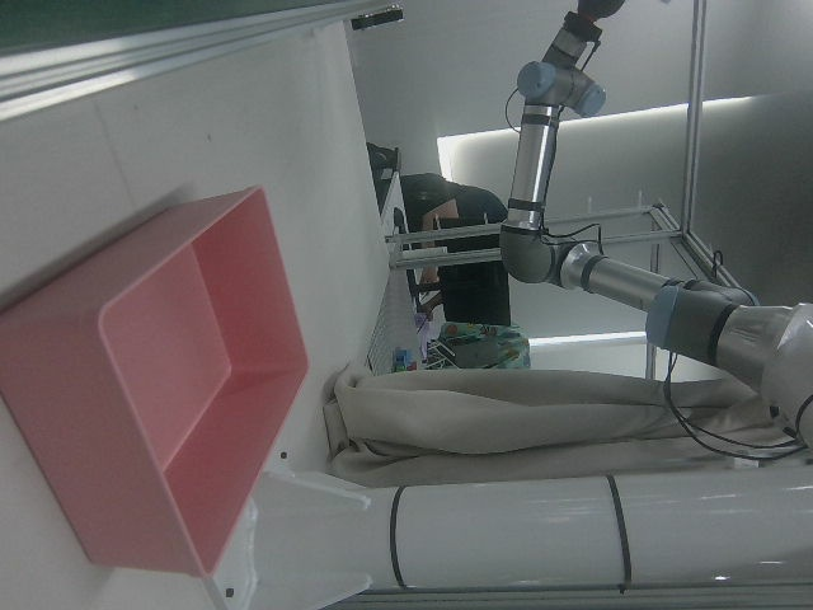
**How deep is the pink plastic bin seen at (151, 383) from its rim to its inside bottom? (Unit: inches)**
3.9

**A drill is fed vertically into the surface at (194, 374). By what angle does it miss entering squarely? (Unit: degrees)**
1

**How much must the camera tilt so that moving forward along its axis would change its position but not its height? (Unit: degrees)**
9

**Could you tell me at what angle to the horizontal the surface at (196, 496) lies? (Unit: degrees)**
90

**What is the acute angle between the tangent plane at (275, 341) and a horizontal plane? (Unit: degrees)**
89

